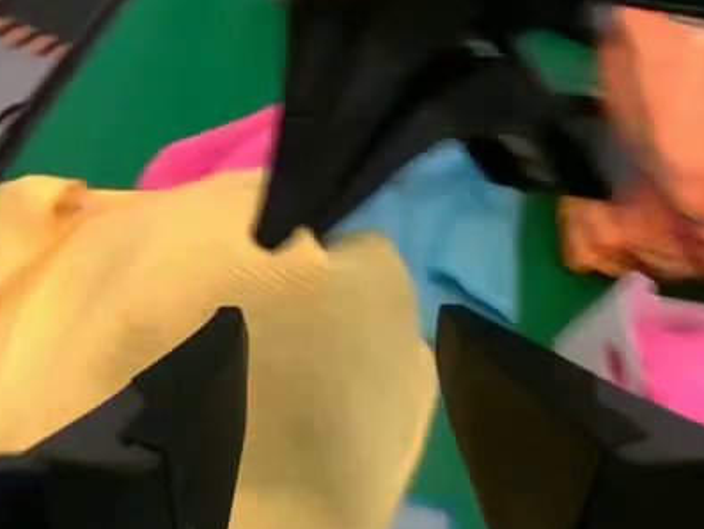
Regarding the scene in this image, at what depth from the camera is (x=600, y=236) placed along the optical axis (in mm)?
432

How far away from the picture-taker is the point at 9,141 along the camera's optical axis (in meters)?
0.370

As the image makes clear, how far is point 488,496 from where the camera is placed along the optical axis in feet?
0.295

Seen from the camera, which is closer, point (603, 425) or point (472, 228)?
point (603, 425)

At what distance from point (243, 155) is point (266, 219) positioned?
10.36 inches

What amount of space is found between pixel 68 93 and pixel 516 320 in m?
0.367

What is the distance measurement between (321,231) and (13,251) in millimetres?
228

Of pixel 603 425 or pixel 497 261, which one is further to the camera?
pixel 497 261

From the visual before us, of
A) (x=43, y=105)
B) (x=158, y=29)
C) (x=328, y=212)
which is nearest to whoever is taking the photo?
(x=328, y=212)

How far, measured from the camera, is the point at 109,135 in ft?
1.301

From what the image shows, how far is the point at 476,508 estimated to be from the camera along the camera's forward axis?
355 millimetres

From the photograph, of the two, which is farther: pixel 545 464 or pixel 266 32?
pixel 266 32

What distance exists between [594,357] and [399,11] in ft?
0.971

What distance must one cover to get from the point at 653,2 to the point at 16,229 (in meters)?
0.304

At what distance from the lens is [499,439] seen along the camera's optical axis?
0.085 m

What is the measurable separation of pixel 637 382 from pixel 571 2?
0.233 m

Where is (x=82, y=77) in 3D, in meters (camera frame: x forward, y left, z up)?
(0.412, 0.205, 0.142)

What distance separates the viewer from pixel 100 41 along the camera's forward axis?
1.421 feet

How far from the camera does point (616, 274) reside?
1.468 feet

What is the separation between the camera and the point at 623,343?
1.136ft

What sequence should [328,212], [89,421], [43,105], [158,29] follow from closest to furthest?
[89,421], [328,212], [43,105], [158,29]

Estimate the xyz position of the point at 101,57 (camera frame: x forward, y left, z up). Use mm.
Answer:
(426, 196, 162)

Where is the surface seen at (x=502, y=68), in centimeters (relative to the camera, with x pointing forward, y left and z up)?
(15.3, -3.9, 5.1)
